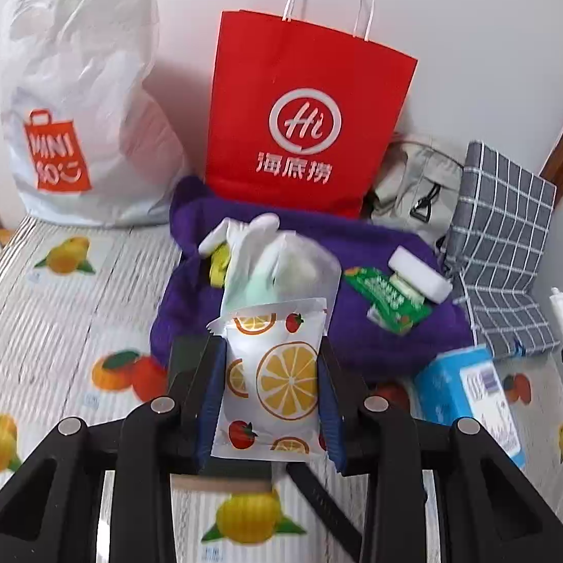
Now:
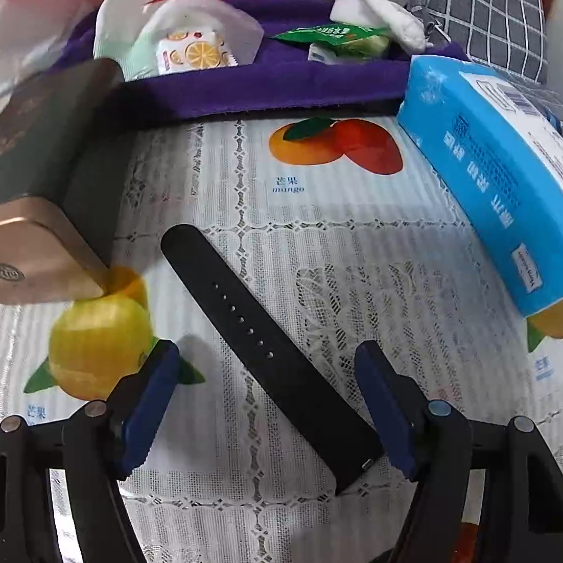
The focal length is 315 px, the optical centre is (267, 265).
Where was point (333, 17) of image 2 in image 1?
[391, 264]
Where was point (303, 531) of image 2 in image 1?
out of view
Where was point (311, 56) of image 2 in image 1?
[371, 315]
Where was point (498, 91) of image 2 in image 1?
[478, 380]
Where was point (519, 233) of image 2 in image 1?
hidden
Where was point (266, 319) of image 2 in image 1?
[335, 505]
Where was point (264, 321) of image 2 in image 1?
[334, 506]
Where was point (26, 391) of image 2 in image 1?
[201, 539]
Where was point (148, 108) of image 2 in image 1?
hidden
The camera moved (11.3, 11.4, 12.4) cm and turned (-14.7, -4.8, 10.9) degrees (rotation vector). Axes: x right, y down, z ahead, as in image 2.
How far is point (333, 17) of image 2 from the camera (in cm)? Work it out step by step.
Match in image 1: (391, 264)
Lens distortion: too large to triangulate
Depth ≈ 23.3 cm
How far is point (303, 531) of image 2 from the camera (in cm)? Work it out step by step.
Match in image 1: out of view, so can't triangulate
Depth ≈ 8.5 cm
